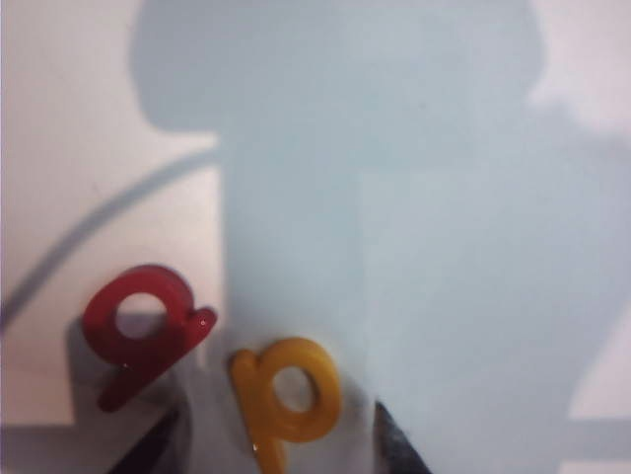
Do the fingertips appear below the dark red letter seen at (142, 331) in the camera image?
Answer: yes
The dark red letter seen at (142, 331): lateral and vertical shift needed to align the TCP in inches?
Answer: left 1.2 in and up 0.4 in
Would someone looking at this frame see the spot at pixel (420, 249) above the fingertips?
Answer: yes
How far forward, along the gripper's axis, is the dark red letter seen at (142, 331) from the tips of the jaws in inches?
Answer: 0.5 in
